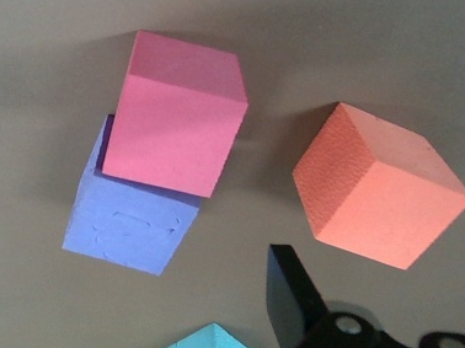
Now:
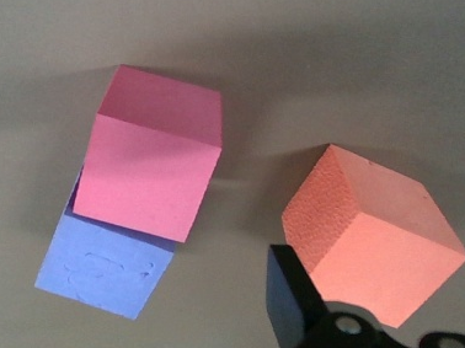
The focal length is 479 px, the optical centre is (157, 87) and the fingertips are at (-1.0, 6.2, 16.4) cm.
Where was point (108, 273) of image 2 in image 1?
[135, 231]
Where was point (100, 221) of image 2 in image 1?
[128, 181]
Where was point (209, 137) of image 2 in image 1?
[235, 94]
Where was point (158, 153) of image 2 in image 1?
[185, 111]
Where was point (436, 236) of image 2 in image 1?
[443, 182]
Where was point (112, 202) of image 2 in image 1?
[140, 161]
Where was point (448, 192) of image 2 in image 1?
[450, 143]
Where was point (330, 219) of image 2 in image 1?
[345, 170]
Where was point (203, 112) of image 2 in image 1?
[224, 72]
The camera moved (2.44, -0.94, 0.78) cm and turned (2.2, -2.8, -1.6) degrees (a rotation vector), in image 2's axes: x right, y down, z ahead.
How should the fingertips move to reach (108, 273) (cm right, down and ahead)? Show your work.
Same point in image 1: (135, 231)
Lens distortion: small
With the camera's turn undone = (135, 231) rotated by (-2.2, 2.8, 1.6) degrees = (154, 251)
Shift in x = 154 - 108 = 46 px
Pixels from centre = 154 - 157 = -3 px
Depth = (focal length * move right - pixels from centre * move ahead) / shift = (479 * 2.44 - (-3) * 0.78) / 46 = (1168.76 - (-2.34)) / 46 = 1171.1 / 46 = 25.5 cm
Right of the camera = (x - centre x) * depth / focal length = (108 - 157) * 25.5 / 479 = -2.6 cm
Down from the camera = (y - centre y) * depth / focal length = (273 - 87) * 25.5 / 479 = 9.9 cm
Offset = (right, down, depth) - fingertips = (-2.6, 9.9, 25.5) - (-1.0, 6.2, 16.4) = (-1.6, 3.7, 9.1) cm
Between the fingers? no
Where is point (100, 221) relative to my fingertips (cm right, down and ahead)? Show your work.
Same point in image 1: (128, 181)
Lens distortion: small
With the camera's turn undone = (128, 181) rotated by (-2.2, 2.8, 1.6) degrees = (148, 200)
Shift in x = 148 - 100 = 48 px
Pixels from centre = 148 - 157 = -9 px
Depth = (focal length * move right - pixels from centre * move ahead) / shift = (479 * 2.44 - (-9) * 0.78) / 48 = (1168.76 - (-7.02)) / 48 = 1175.78 / 48 = 24.5 cm
Right of the camera = (x - centre x) * depth / focal length = (100 - 157) * 24.5 / 479 = -2.9 cm
Down from the camera = (y - centre y) * depth / focal length = (221 - 87) * 24.5 / 479 = 6.9 cm
Offset = (right, down, depth) - fingertips = (-2.9, 6.9, 24.5) - (-1.0, 6.2, 16.4) = (-1.9, 0.7, 8.1) cm
Between the fingers? no
